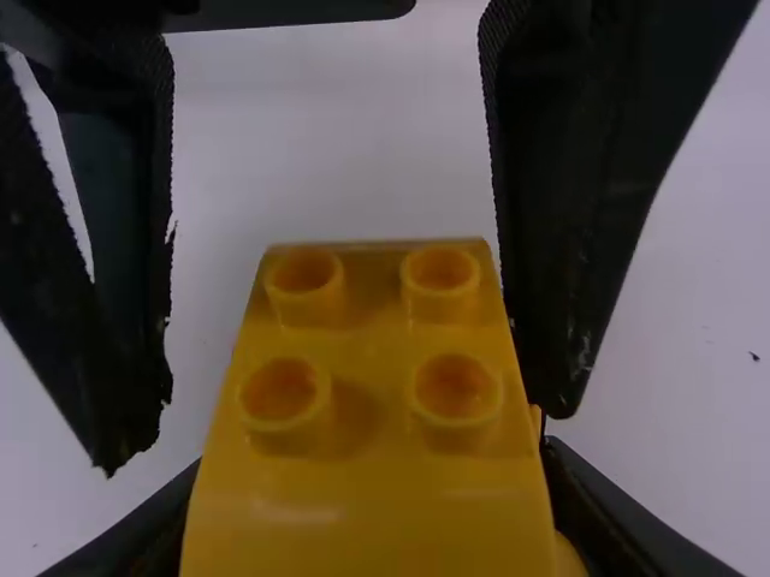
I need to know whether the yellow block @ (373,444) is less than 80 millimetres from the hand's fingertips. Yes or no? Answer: yes
